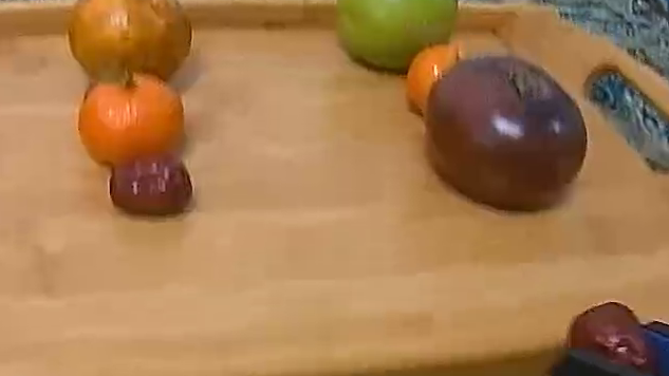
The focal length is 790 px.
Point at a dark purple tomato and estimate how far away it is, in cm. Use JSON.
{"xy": [506, 132], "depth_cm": 27.3}
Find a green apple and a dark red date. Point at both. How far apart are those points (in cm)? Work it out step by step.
Green apple: at (395, 8), depth ≈ 35.2 cm
Dark red date: at (149, 188), depth ≈ 27.0 cm
Gap across the image ≈ 13.6 cm
Depth gap = 35.2 - 27.0 = 8.2 cm
Total distance = sqrt(gap across the image^2 + depth gap^2) = sqrt(13.6^2 + 8.2^2) = 15.9 cm
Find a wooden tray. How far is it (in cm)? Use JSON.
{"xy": [231, 294], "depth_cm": 25.1}
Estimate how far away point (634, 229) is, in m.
0.290
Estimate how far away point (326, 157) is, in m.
0.316
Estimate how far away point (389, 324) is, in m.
0.245
